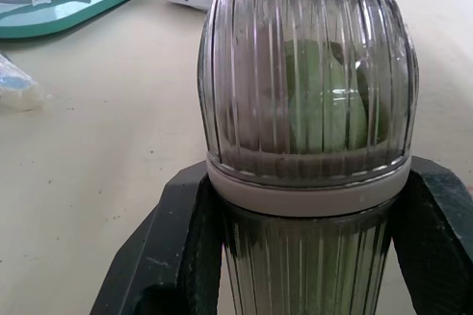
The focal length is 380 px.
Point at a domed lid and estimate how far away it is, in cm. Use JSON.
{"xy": [308, 61], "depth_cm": 6.4}
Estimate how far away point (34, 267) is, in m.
0.151
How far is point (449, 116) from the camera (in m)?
0.233
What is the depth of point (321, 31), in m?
0.065
